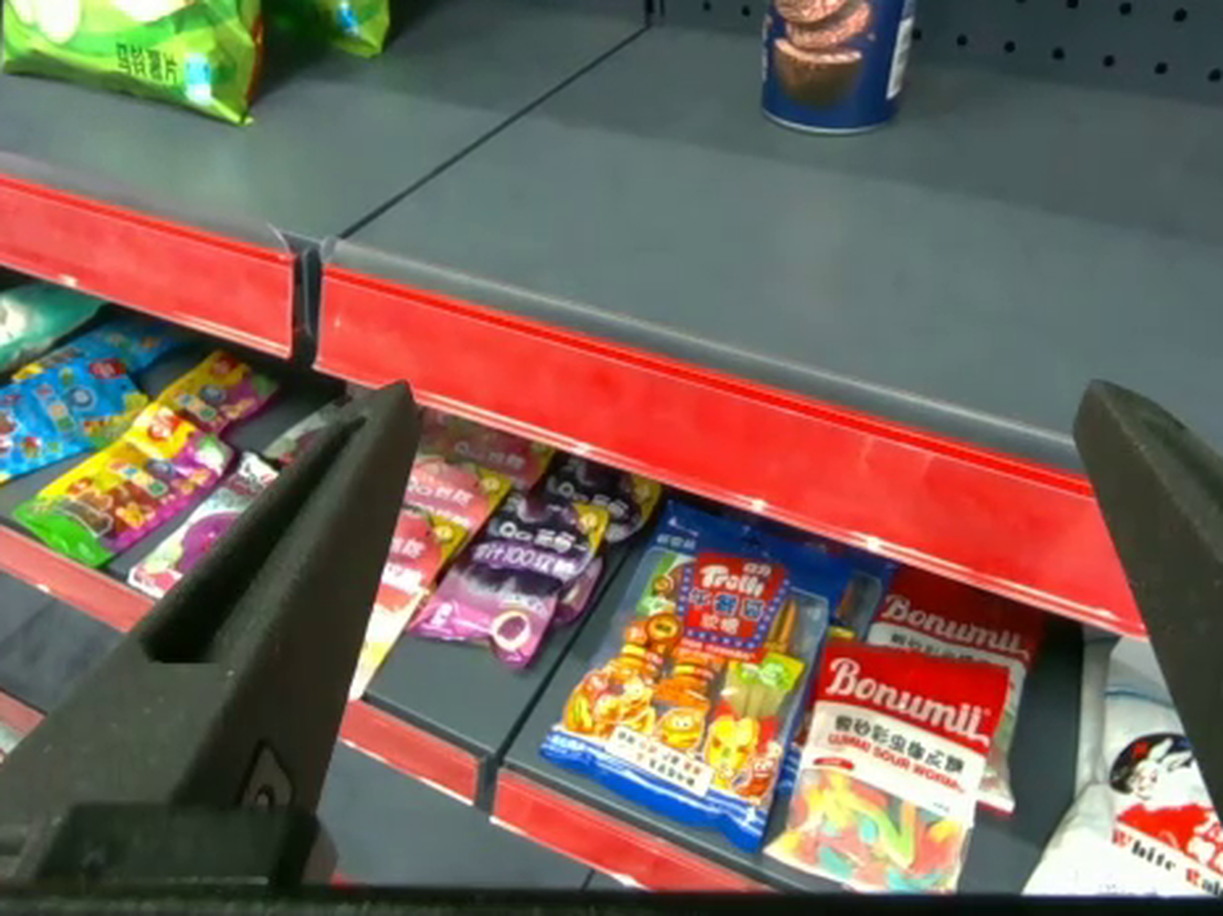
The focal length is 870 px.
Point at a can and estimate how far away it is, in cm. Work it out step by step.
Position in the image: (832, 48)
Endpoints: (764, 51), (908, 51)
Span in pixels = 908 - 764 = 144 px
True span ≈ 6.4 cm
Distance from the camera = focal length × true span / span in pixels = 870 × 6.4 / 144 = 38.7 cm
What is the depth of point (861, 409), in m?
0.255
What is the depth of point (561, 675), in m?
0.661
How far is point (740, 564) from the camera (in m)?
0.684
